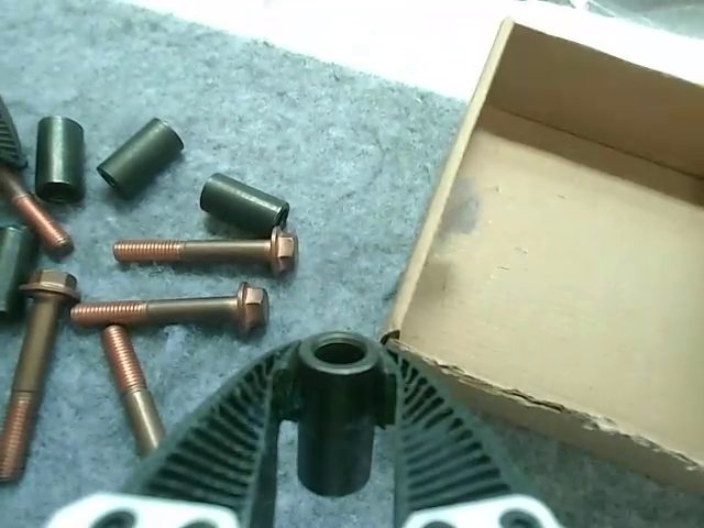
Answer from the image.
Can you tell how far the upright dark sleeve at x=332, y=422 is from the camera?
11 centimeters.
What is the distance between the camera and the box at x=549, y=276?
Approximately 22 centimeters.
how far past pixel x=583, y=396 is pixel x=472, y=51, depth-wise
Pixel x=472, y=51 is 7 centimeters farther back.
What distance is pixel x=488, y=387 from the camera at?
15 centimeters from the camera.
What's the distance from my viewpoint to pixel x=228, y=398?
Maybe 10 centimeters.
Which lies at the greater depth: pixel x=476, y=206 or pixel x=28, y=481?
Pixel x=476, y=206 is farther.
